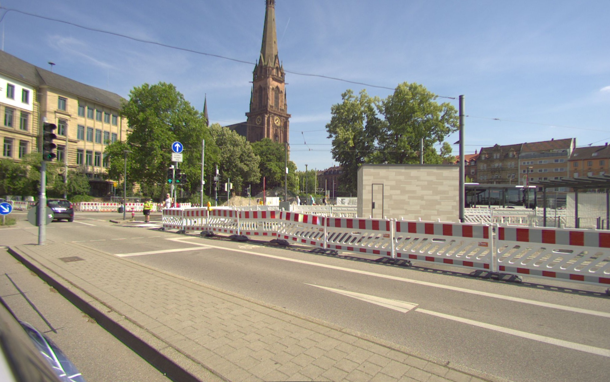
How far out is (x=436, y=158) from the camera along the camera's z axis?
5050 centimetres

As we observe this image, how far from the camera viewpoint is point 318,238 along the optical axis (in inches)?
500

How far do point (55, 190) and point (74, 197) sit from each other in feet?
9.57

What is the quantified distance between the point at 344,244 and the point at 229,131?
2296 inches

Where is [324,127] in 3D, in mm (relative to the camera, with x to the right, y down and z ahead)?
(4387, -11083, 57910)

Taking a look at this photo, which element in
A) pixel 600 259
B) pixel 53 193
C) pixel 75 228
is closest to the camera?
pixel 600 259

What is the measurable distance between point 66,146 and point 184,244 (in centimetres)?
5896

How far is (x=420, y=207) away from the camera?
12.3 m

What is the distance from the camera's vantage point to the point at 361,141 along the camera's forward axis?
5125cm

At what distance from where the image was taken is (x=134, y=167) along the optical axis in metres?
49.5

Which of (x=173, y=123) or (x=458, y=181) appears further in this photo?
(x=173, y=123)

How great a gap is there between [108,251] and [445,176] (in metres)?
11.6

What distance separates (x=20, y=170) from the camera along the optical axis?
150 feet

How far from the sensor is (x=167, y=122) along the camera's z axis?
55616 mm

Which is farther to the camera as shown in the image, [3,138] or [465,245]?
[3,138]

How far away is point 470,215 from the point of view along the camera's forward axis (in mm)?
17053

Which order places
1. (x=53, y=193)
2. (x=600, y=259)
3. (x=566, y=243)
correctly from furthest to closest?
(x=53, y=193), (x=600, y=259), (x=566, y=243)

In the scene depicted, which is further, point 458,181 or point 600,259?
point 458,181

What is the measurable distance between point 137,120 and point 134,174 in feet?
30.2

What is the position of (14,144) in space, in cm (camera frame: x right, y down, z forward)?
(-4442, -689, 4926)

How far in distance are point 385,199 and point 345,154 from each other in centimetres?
4205

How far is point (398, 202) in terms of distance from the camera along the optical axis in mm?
12325

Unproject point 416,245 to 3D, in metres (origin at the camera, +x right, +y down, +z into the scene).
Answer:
(4.30, 2.00, 11.71)
